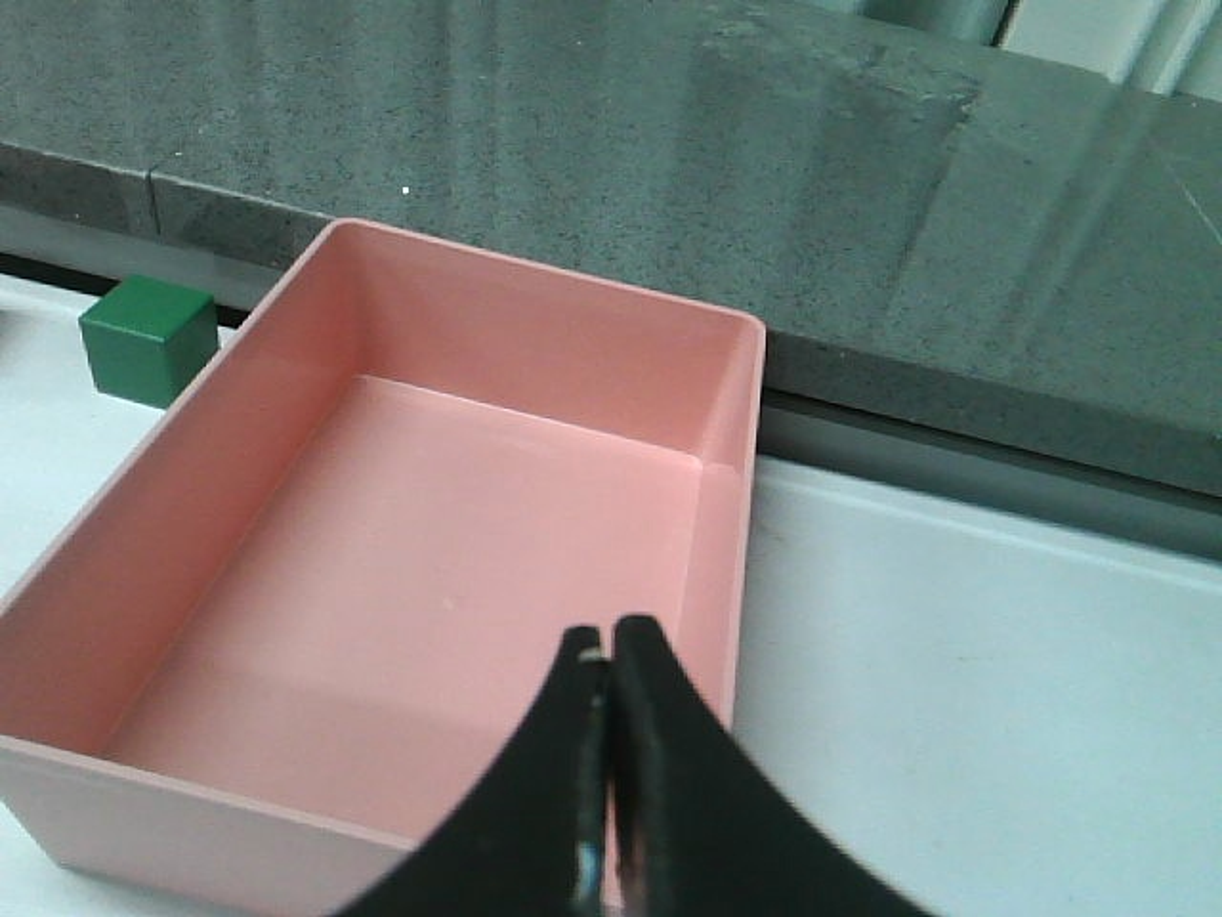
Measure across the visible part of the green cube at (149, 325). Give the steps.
True span ≈ 6.7 cm
Edge pixels: (131, 400), (161, 281)
Span in pixels = √((161 - 131)² + (400 - 281)²) = 123 px
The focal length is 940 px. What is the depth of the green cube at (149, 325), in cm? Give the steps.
Distance from the camera = focal length × true span / span in pixels = 940 × 6.7 / 123 = 51.2 cm
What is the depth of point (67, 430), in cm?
50.5
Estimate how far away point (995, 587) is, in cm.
53.1
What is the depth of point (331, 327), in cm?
51.1
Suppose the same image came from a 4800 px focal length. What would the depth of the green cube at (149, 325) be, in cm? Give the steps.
Distance from the camera = focal length × true span / span in pixels = 4800 × 6.7 / 123 = 261.5 cm
